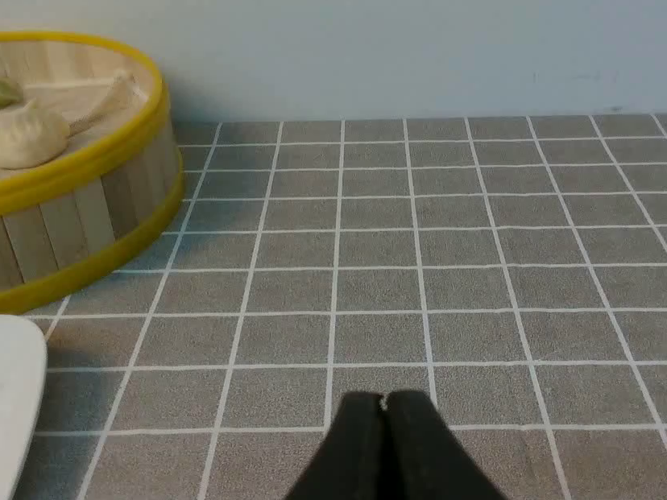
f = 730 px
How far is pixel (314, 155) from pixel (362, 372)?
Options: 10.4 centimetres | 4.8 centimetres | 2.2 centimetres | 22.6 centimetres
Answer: 22.6 centimetres
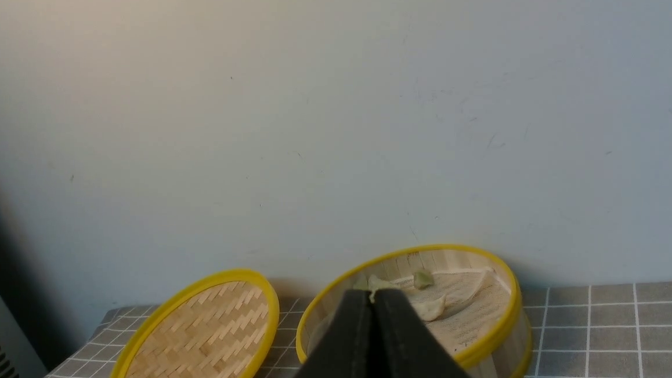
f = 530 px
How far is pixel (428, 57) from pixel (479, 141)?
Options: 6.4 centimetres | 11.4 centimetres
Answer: 11.4 centimetres
